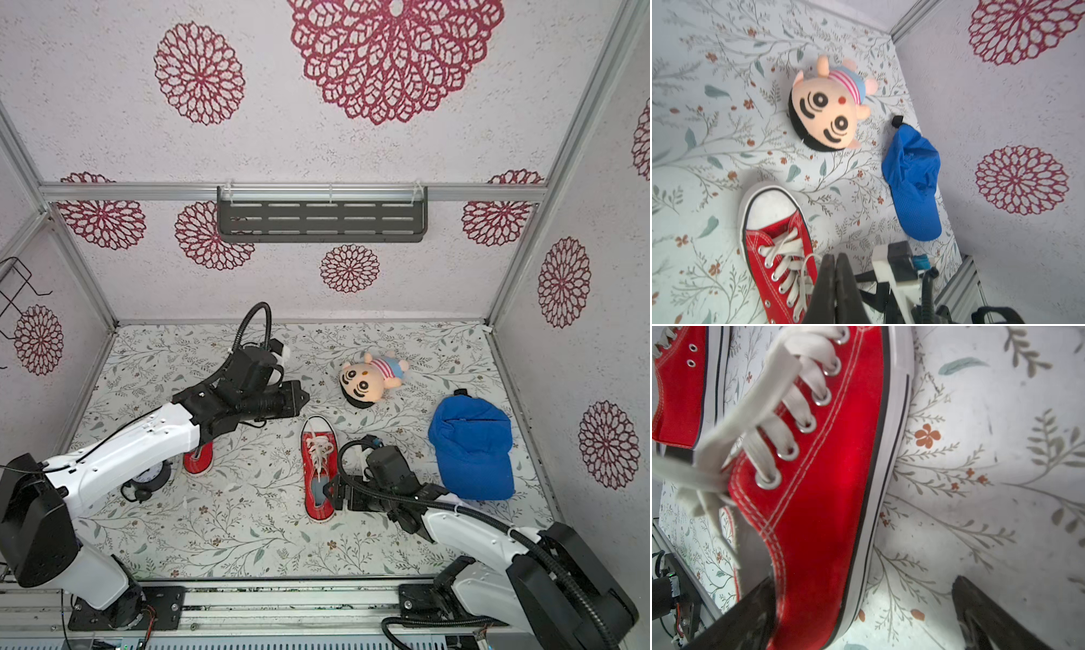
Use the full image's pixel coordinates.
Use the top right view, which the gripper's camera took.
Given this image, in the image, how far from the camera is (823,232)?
300mm

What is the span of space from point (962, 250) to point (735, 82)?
0.784 meters

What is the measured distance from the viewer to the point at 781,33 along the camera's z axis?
33.4 cm

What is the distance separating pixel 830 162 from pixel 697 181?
20.4cm

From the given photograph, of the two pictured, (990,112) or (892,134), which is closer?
(892,134)

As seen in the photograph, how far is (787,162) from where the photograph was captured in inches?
11.21

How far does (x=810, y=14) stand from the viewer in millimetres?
400

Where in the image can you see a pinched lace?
(779, 247)

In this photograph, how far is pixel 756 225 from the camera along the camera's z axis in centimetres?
20.3

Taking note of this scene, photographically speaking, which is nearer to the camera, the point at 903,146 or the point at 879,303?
the point at 879,303

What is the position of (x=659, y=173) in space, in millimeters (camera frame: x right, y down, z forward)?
(-241, 12, 174)

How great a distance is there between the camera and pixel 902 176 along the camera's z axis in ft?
1.425

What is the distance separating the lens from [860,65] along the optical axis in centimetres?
47.7

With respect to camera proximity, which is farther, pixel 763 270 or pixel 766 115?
pixel 766 115

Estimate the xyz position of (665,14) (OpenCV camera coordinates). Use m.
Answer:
(-0.279, -0.193, 0.207)

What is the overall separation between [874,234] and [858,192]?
0.088 meters

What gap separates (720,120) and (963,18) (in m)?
0.655

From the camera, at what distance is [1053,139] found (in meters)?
0.495
